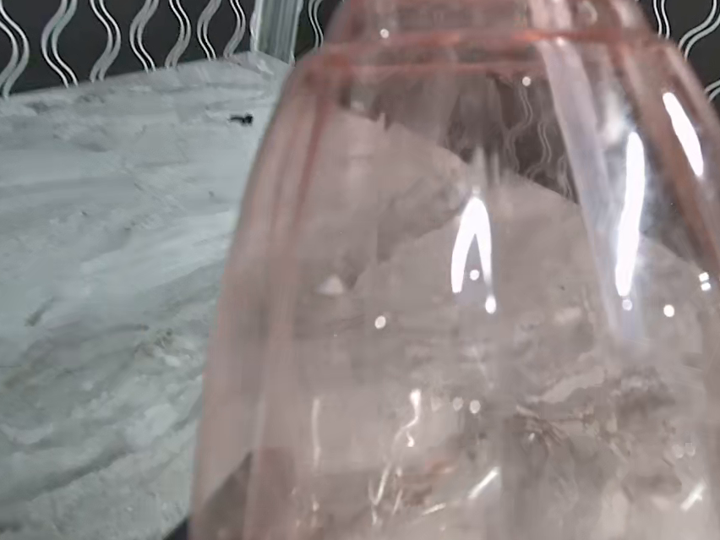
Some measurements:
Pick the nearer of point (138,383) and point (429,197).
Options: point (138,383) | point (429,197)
point (429,197)

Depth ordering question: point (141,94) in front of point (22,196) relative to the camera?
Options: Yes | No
No

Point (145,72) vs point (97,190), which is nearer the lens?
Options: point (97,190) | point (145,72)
point (97,190)

